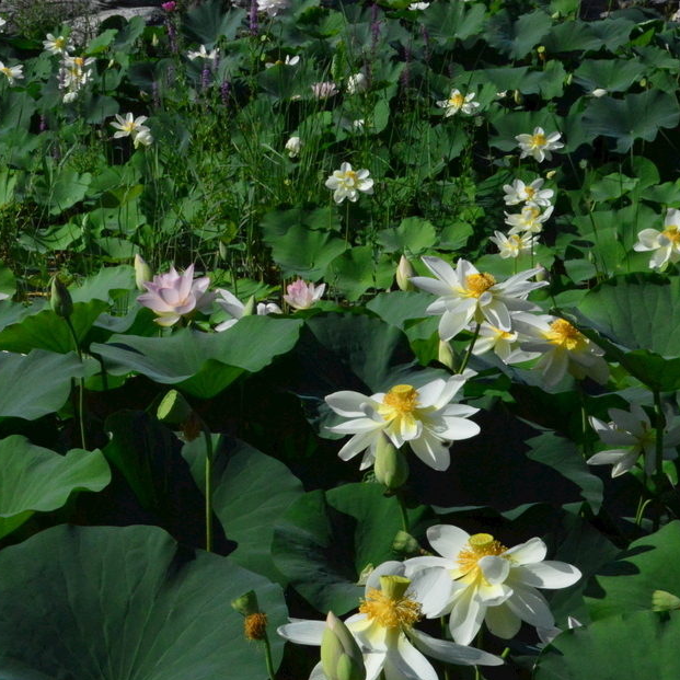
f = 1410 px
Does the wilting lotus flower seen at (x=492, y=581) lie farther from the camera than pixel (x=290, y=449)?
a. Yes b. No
b
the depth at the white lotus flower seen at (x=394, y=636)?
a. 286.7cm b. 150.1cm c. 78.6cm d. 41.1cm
b
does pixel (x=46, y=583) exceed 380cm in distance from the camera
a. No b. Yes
a
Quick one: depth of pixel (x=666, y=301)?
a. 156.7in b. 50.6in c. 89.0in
c
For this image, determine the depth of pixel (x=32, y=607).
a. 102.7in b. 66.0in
b
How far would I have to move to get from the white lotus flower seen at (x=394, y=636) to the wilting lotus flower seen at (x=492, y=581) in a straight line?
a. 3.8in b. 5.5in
b
